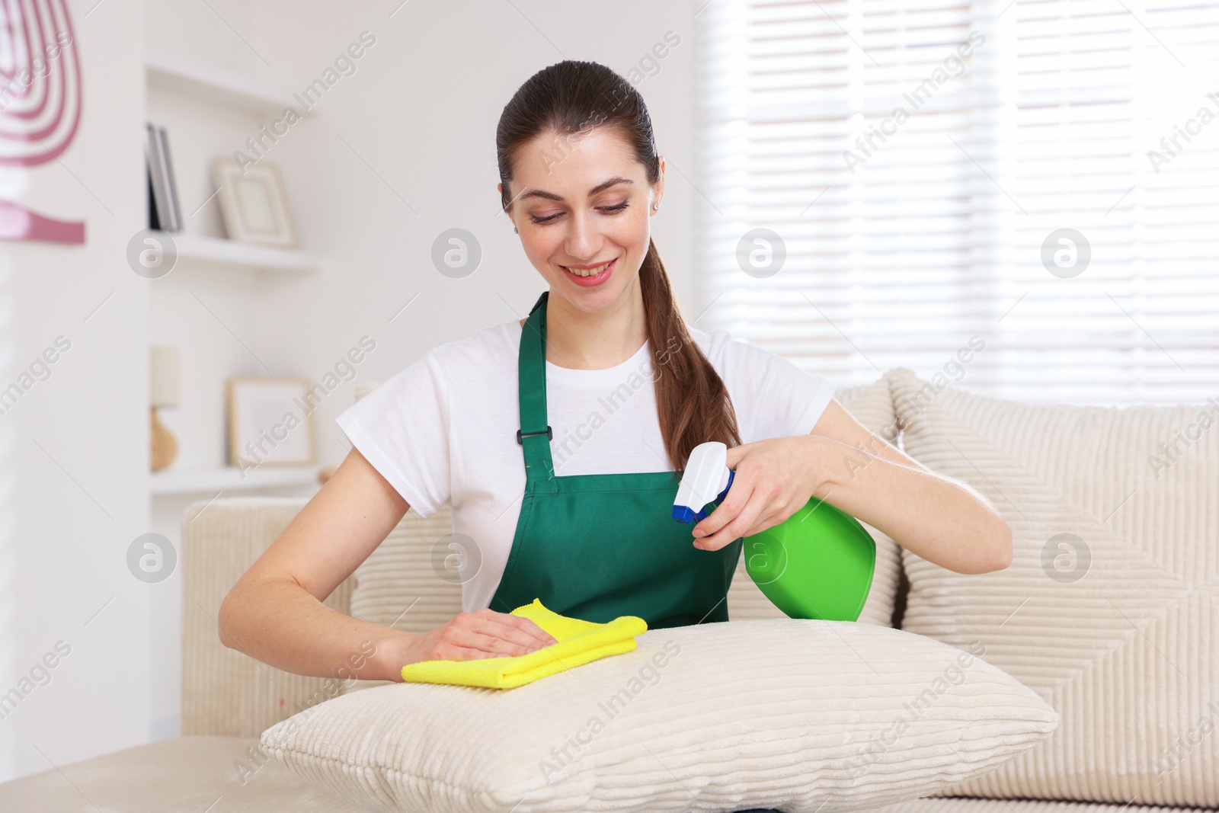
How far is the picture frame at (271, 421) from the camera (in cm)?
339.6
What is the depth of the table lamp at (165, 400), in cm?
291.4
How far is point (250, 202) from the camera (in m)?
3.38
